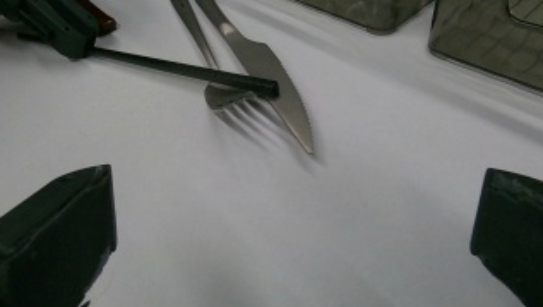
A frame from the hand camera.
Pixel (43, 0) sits 24cm from the camera.
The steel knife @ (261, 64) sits 21cm from the camera.
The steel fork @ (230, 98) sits 20cm from the camera.
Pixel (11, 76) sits 26cm from the camera.
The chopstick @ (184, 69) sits 22cm from the camera.
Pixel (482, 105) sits 17cm from the camera.
